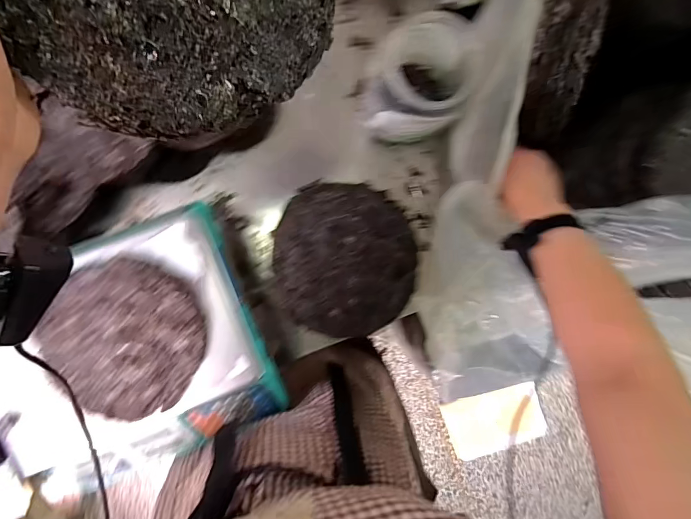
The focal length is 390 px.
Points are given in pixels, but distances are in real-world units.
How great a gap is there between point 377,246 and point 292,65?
0.985 ft

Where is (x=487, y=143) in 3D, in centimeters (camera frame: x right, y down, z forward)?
(18.4, -15.1, 50.6)

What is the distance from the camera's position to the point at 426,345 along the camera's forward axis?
0.735 meters

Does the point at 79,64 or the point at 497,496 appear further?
the point at 497,496

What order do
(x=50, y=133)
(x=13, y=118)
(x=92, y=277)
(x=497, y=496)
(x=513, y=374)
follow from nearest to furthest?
(x=13, y=118)
(x=92, y=277)
(x=50, y=133)
(x=513, y=374)
(x=497, y=496)

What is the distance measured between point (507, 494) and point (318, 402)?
1248mm

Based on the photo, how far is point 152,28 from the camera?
0.210m

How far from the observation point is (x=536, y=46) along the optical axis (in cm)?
43.0

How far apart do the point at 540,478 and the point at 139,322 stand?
4.902 feet

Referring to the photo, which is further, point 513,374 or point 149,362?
point 513,374

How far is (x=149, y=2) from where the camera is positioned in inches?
8.12

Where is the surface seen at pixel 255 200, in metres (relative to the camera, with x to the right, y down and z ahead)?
(-0.158, -0.104, 0.682)

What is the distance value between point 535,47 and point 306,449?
1.706 feet

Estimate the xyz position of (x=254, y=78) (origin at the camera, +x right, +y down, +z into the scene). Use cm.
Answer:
(-5.7, -11.2, 24.2)

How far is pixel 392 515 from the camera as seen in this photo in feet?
0.832

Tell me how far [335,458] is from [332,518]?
7.27 inches

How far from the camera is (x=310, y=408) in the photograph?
1.777 ft

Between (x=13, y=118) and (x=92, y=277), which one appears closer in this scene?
(x=13, y=118)

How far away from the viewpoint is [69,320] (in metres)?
0.469

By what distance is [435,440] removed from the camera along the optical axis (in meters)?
1.383

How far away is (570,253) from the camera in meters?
0.436

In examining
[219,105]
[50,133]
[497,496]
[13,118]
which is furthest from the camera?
[497,496]

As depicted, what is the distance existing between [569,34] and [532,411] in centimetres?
130.0
